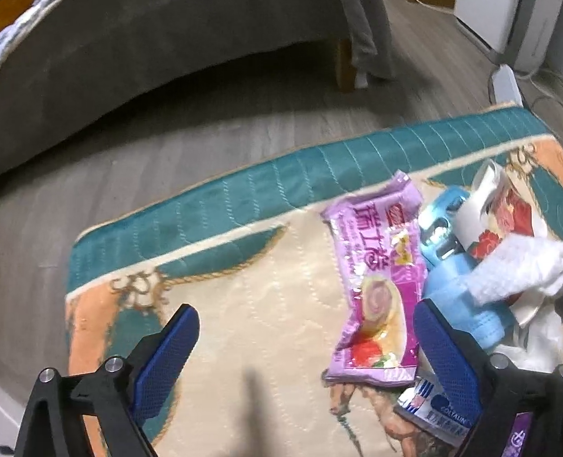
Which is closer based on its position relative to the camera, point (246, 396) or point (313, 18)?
point (246, 396)

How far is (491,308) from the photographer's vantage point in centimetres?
10.3

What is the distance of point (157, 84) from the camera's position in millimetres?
549

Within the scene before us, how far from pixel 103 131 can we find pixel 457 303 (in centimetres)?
94.4

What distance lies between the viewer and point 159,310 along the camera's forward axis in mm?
169

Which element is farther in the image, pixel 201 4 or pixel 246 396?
pixel 201 4

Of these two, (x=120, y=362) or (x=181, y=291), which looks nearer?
(x=120, y=362)

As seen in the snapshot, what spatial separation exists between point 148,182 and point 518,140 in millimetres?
634

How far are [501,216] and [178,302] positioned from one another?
0.206 m

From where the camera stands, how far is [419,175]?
0.177 metres

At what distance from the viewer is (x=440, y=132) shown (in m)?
0.186

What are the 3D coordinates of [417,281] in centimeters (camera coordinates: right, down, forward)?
(7.3, 2.9, 13.5)

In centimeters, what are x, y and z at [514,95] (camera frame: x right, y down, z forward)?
(55.8, -33.1, 43.5)

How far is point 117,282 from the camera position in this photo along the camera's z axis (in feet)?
0.587

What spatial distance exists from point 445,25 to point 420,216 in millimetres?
1184

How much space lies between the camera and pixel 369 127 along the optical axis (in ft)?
1.719

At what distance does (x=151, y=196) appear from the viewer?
0.537 m
